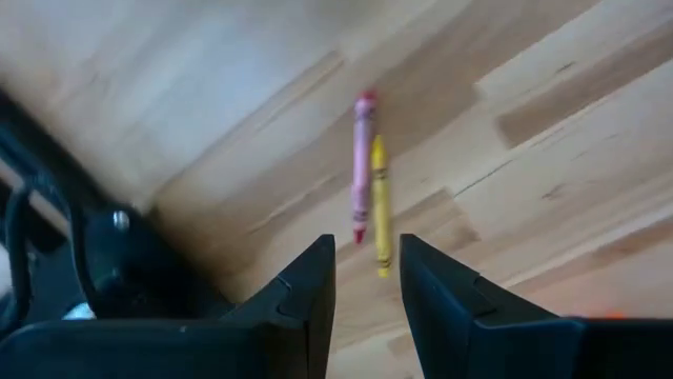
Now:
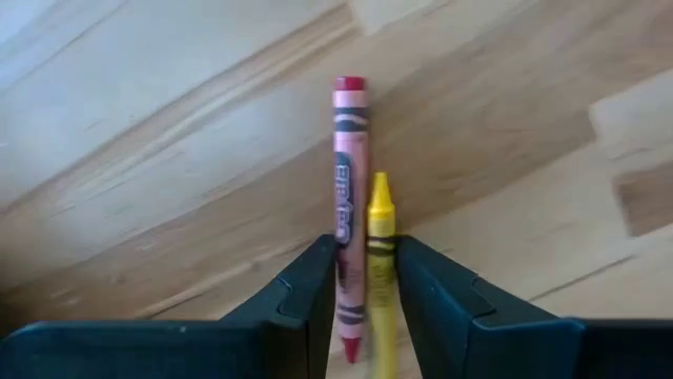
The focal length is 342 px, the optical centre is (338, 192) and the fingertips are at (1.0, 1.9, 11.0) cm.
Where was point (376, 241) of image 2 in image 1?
[376, 172]
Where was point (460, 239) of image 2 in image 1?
[415, 165]
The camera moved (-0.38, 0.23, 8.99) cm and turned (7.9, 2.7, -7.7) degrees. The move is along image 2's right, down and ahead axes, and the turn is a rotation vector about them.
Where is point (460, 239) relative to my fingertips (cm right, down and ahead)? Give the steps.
Same point in image 1: (415, 165)
Lens distortion: small
With the camera's turn undone = (415, 165) rotated by (-7.9, -2.7, 7.7) degrees = (398, 222)
Disparity in x = 398 − 460 = -62 px
Pixels from centre = 398 − 338 = 60 px
Depth = (focal length × move right − pixels from centre × move ahead) / disparity = (342 × (-0.38) − 60 × 8.99) / (-62) = (-129.96 − 539.4) / (-62) = -669.36 / (-62) = 10.8 cm
Right of the camera = (x − centre x) × depth / focal length = (460 − 338) × 10.8 / 342 = 3.9 cm
Down from the camera = (y − centre y) × depth / focal length = (239 − 192) × 10.8 / 342 = 1.5 cm
Offset = (right, down, depth) − fingertips = (3.9, 1.5, 10.8) − (1.0, 1.9, 11.0) = (2.9, -0.4, -0.2) cm
Between the fingers? maybe
